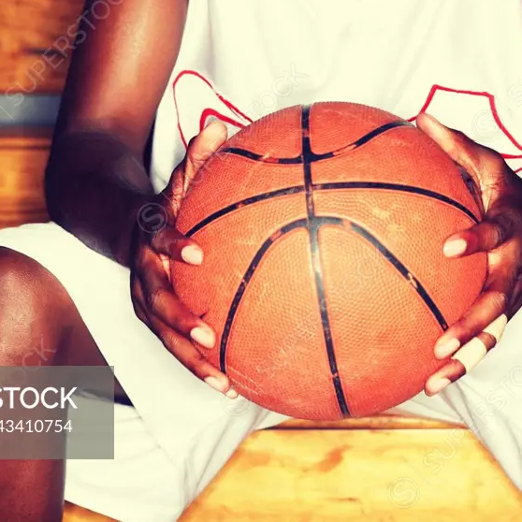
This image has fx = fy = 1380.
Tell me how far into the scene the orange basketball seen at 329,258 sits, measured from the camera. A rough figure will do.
102cm from the camera.
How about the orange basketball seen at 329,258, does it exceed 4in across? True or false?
True.
